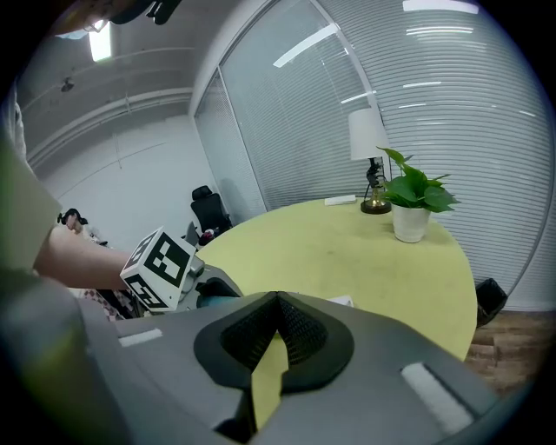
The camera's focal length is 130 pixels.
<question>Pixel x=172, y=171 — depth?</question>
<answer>1730 mm</answer>
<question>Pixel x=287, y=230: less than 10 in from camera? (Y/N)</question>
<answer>N</answer>
